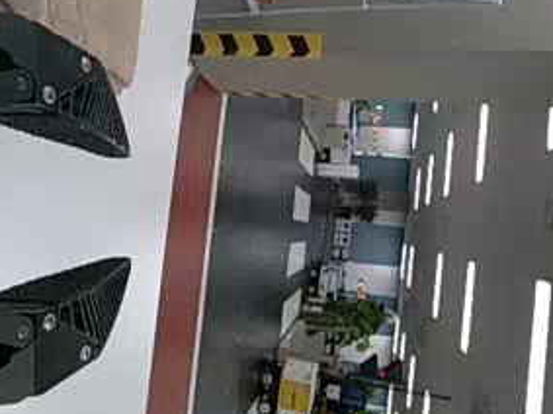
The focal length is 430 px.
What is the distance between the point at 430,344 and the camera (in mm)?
8280

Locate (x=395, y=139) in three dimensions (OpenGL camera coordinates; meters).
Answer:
(3.682, 2.087, -13.085)

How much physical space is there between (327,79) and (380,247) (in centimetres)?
1198.4

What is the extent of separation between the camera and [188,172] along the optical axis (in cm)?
282.8

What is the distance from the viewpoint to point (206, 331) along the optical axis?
11.313ft

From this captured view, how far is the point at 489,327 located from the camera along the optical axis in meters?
5.000

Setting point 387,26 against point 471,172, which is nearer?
point 387,26

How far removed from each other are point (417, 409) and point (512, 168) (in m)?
5.944

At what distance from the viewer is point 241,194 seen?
157.28 inches

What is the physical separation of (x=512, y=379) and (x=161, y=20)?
15.568ft

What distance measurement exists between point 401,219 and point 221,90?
11743mm

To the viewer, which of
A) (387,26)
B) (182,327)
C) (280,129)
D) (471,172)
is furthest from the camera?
(471,172)

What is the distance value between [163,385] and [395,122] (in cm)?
1178.5

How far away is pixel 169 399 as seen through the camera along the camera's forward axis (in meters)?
2.906

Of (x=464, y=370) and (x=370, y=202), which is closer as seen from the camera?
(x=464, y=370)

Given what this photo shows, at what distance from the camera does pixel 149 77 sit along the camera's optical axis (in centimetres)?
54.5

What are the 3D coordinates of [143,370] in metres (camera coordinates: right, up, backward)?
(-0.189, -0.232, -0.604)

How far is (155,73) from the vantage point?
559mm

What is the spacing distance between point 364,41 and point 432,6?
341 millimetres

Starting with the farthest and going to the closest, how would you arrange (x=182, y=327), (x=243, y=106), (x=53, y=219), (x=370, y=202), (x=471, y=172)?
(x=370, y=202) > (x=471, y=172) > (x=243, y=106) > (x=182, y=327) > (x=53, y=219)

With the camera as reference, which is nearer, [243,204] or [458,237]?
[243,204]

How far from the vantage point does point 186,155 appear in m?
2.775

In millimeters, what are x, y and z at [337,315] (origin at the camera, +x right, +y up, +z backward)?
(1246, -2232, -8741)
